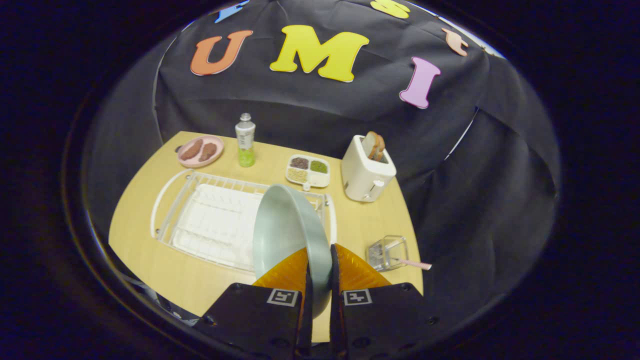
Is the camera more than 30 centimetres away from the pink dish near (200, 151)? True or false?

true

The bottle near (245, 140) is how far from the camera?

45.6 centimetres

which one closer to camera, the divided tray near (308, 170) or the toaster near (365, 172)?

the toaster

Could you check which is nearer to the camera, point (380, 185) or point (313, 98)?

point (380, 185)

